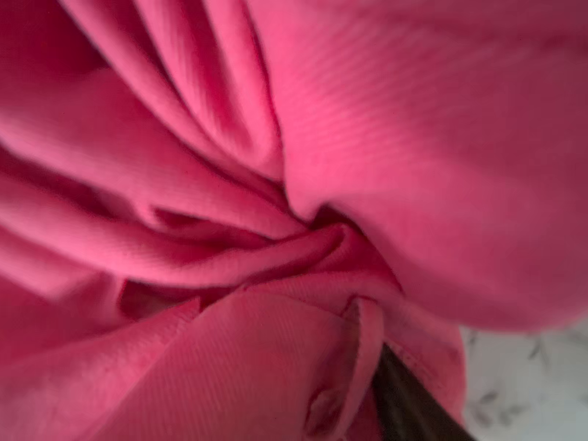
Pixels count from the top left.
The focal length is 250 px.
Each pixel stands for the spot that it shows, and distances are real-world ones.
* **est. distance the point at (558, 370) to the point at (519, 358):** 0.01m
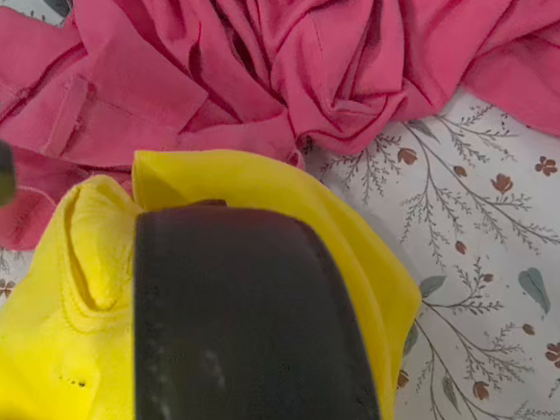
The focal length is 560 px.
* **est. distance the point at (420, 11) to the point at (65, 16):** 0.30m
